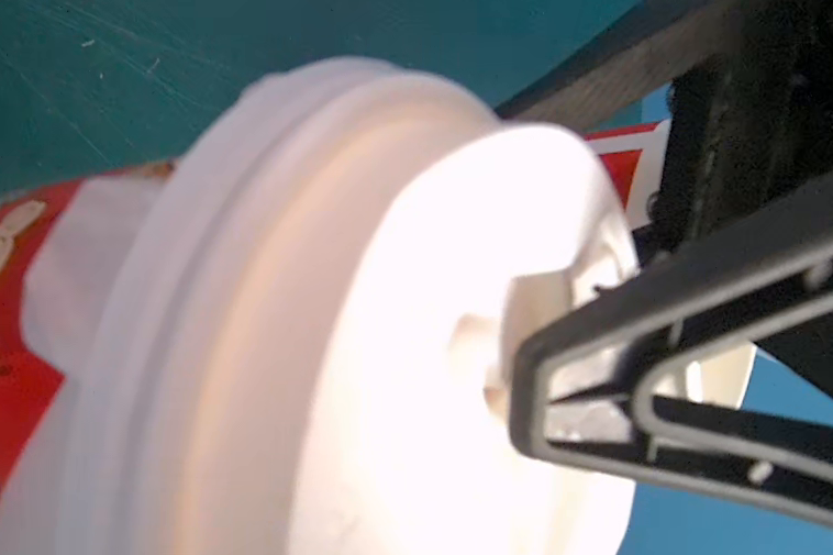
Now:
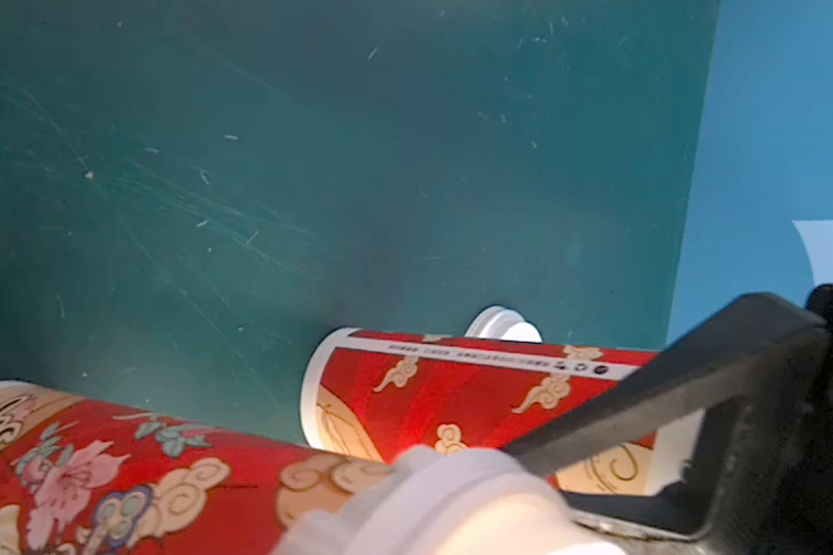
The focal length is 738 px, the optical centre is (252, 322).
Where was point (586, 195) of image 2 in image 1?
[537, 56]
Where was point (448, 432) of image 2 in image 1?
hidden
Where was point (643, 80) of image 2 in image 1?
out of view
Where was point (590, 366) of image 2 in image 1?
hidden
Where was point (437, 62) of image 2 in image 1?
out of view
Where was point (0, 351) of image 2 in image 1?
out of view
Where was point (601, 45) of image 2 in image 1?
out of view
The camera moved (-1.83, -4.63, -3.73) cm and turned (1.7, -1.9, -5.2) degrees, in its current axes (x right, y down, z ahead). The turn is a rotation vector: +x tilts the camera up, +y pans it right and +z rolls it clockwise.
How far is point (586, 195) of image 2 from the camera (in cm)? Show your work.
Match in image 1: (537, 56)
Lens distortion: small, but non-square pixels can throw off triangulation
Depth by eye ≈ 51.6 cm
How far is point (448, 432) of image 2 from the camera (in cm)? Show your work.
Match in image 1: hidden, so can't triangulate
Depth by eye ≈ 27.7 cm
